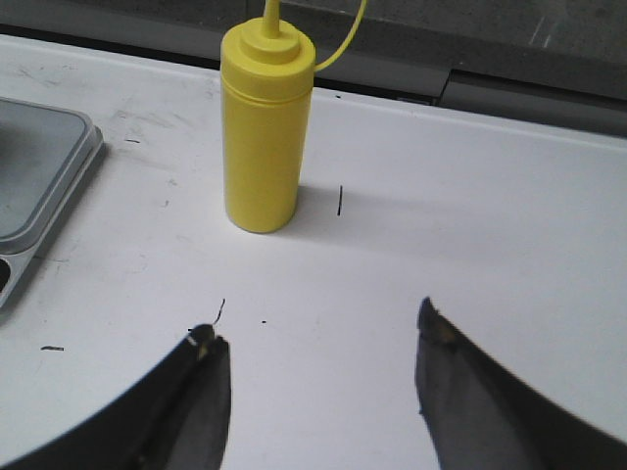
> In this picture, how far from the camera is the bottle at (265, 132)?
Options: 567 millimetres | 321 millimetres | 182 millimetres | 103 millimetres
321 millimetres
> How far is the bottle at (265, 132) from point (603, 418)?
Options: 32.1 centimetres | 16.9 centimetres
32.1 centimetres
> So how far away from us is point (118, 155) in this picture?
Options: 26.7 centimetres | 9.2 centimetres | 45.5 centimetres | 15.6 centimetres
45.5 centimetres
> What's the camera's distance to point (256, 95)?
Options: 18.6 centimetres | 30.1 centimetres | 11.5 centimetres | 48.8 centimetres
30.1 centimetres
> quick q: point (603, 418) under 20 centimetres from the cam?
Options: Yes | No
No
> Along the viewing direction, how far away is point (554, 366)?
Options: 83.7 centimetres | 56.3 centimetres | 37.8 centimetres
37.8 centimetres
